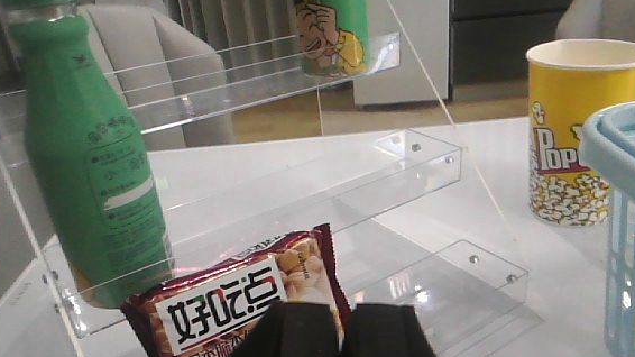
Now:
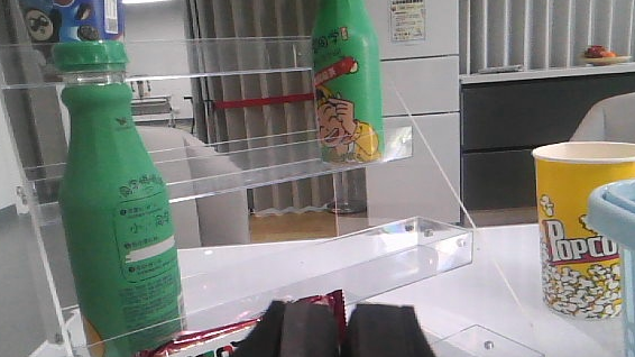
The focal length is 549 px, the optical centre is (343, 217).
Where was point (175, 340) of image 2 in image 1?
[164, 285]
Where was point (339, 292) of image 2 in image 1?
[326, 226]
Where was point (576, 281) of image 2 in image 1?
[562, 190]
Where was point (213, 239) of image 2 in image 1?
[196, 132]
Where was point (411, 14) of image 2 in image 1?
out of view
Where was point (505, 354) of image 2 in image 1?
[489, 267]
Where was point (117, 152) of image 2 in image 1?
[80, 94]
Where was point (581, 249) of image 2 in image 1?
[570, 159]
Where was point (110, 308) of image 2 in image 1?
[93, 255]
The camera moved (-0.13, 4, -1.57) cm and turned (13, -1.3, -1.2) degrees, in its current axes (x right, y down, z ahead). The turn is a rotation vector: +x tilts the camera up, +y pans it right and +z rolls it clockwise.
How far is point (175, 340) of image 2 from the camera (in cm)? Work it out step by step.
In image 1: (164, 285)
Lens distortion: small
Corrected for the turn = (164, 285) rotated by (-13, 1.3, 1.2) degrees = (165, 413)
Shift in y = 413 - 340 = 73 px
Pixels from centre = 413 - 217 = 196 px
Depth = (focal length * move down - pixels from centre * move ahead) / shift = (549 * 4 - 196 * (-1.57)) / 73 = (2196 - (-307.72)) / 73 = 2503.72 / 73 = 34.3 cm
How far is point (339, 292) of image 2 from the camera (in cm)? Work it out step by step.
In image 1: (326, 226)
Lens distortion: small
Corrected for the turn = (326, 226) rotated by (-13, 1.3, 1.2) degrees = (337, 353)
Shift in y = 353 - 292 = 61 px
Pixels from centre = 353 - 217 = 136 px
Depth = (focal length * move down - pixels from centre * move ahead) / shift = (549 * 4 - 136 * (-1.57)) / 61 = (2196 - (-213.52)) / 61 = 2409.52 / 61 = 39.5 cm
